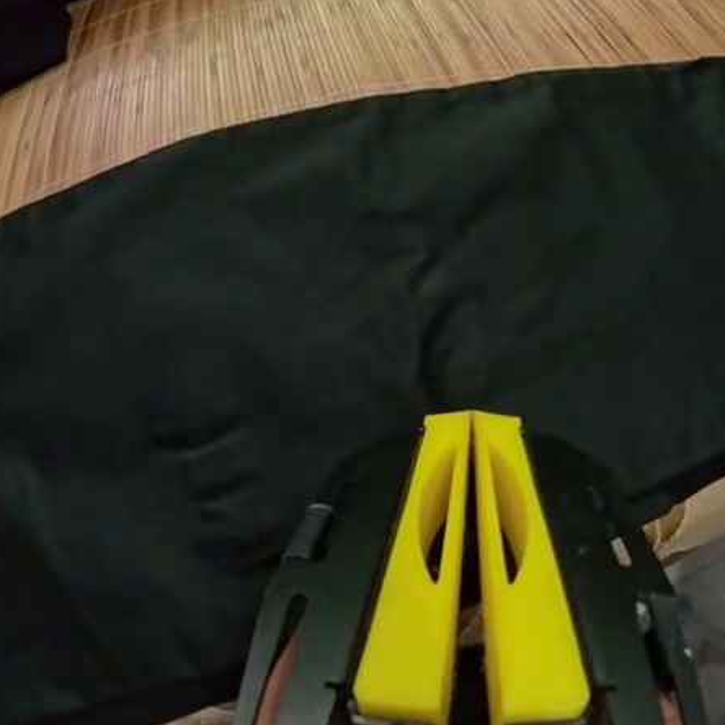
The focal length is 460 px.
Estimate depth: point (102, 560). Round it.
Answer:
16 cm
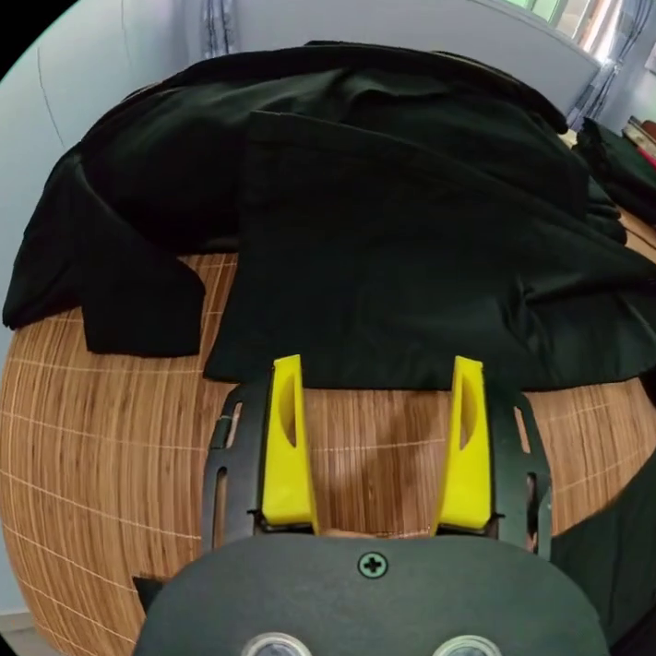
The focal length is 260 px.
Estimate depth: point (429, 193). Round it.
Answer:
20 cm
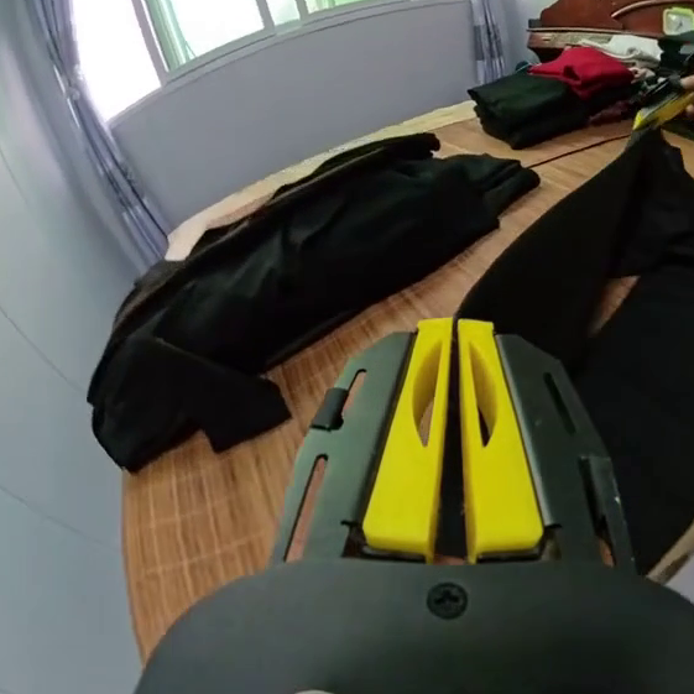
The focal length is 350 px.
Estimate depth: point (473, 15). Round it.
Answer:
155 cm
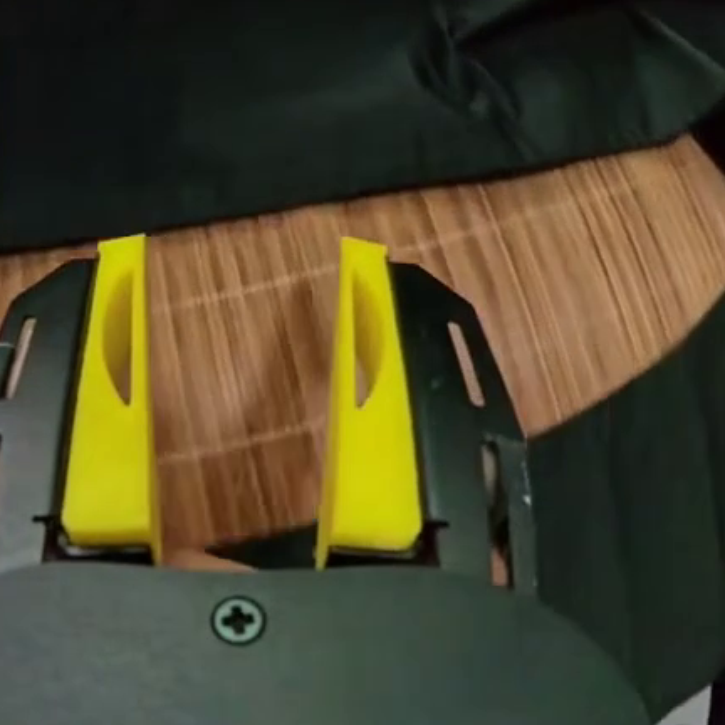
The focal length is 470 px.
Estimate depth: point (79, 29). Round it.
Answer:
17 cm
